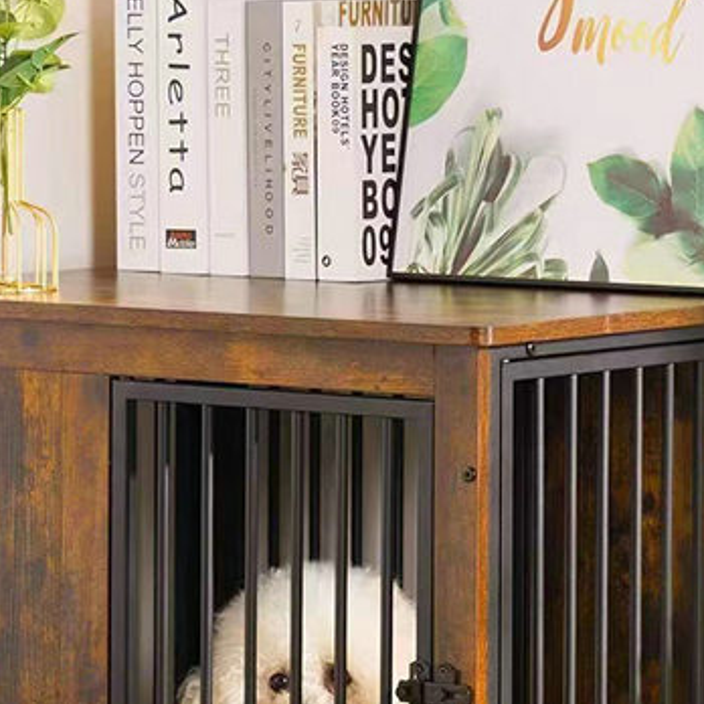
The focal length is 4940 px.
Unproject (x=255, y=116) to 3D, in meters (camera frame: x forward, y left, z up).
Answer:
(5.45, 0.11, 0.26)

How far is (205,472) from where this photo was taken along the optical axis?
480cm

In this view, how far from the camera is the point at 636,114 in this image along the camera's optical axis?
5.12 m

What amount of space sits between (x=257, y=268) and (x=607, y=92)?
54 centimetres

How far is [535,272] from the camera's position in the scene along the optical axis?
520 centimetres

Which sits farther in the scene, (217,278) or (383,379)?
(217,278)

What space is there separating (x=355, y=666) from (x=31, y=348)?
458mm

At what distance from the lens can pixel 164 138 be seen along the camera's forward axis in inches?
219

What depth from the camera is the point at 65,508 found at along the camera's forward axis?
193 inches

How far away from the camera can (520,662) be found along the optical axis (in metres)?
5.03

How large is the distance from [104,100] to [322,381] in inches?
46.8

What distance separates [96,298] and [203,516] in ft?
0.88

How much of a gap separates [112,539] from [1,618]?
0.19m

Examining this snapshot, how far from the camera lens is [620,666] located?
16.7 ft

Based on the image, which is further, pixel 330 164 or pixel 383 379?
pixel 330 164

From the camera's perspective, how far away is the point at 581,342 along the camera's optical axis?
4.66 meters

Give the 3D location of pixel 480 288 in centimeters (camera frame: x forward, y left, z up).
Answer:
(522, -14, 7)

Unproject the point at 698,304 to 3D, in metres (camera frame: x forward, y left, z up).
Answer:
(4.89, -0.34, 0.05)

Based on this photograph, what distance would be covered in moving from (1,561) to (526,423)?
57 cm

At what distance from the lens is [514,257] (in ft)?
17.1
